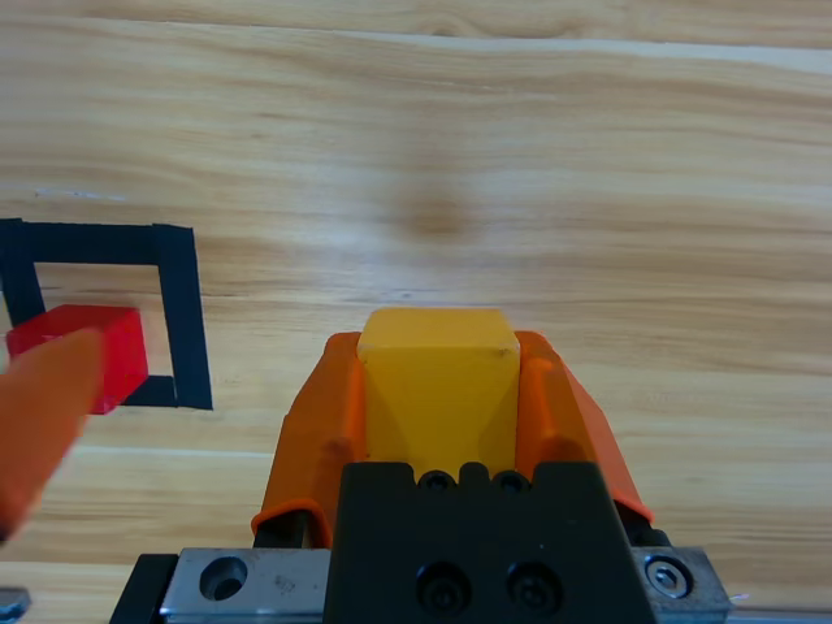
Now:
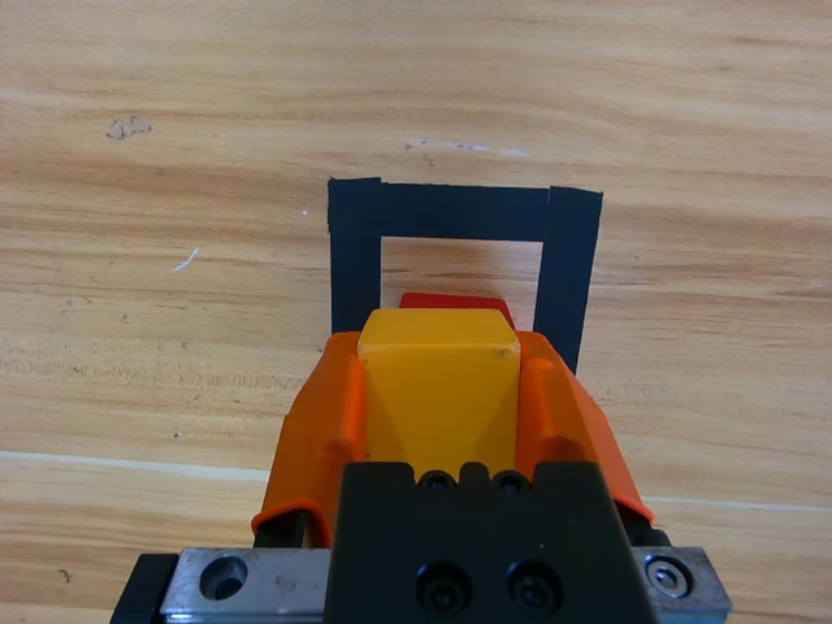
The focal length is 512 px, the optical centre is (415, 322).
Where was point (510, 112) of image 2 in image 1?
[108, 169]
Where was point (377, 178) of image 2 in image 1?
[19, 219]
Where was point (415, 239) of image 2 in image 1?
[60, 264]
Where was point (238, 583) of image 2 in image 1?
on the gripper
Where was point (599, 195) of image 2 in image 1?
[192, 230]
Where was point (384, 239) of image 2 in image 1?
[36, 264]
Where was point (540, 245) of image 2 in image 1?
[156, 267]
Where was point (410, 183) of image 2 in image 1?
[45, 222]
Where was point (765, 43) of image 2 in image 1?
[286, 118]
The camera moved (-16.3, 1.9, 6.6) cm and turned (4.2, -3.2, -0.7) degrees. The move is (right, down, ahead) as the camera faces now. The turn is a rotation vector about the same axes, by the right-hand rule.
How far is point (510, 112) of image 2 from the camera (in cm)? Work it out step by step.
Same point in image 1: (108, 169)
Lens distortion: small
Corrected for the turn = (108, 169) rotated by (-4.2, 3.2, 0.7) degrees = (152, 210)
Shift in x = 152 - 510 = -358 px
Pixels from centre = 152 - 415 = -263 px
Depth = (focal length * move right - pixels from centre * move ahead) / shift = (512 * (-16.3) - (-263) * 6.6) / (-358) = (-8345.6 - (-1735.8)) / (-358) = -6609.8 / (-358) = 18.5 cm
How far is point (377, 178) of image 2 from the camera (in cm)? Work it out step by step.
Same point in image 1: (19, 219)
Lens distortion: small
Corrected for the turn = (19, 219) rotated by (-4.2, 3.2, 0.7) degrees = (68, 256)
Shift in x = 68 - 377 = -309 px
Pixels from centre = 68 - 415 = -347 px
Depth = (focal length * move right - pixels from centre * move ahead) / shift = (512 * (-16.3) - (-347) * 6.6) / (-309) = (-8345.6 - (-2290.2)) / (-309) = -6055.4 / (-309) = 19.6 cm
